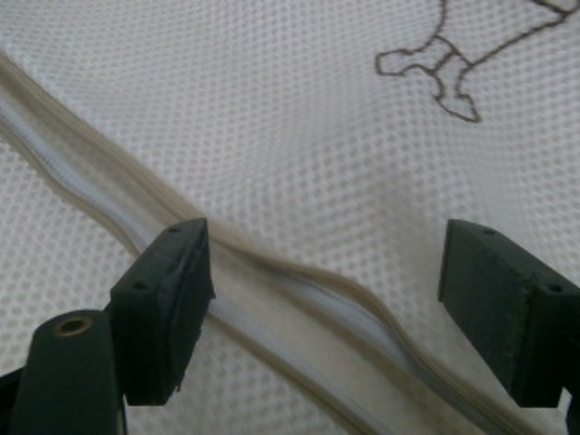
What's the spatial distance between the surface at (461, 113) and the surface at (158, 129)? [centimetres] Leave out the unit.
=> 9.6
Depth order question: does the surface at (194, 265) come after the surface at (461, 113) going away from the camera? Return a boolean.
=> false
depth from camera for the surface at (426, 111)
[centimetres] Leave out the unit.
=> 11.8
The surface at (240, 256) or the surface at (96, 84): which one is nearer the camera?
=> surface at (240, 256)
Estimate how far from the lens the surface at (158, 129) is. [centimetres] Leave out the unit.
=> 13.0
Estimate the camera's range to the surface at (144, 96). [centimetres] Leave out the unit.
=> 13.8
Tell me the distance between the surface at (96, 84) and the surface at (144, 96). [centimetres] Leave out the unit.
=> 2.0
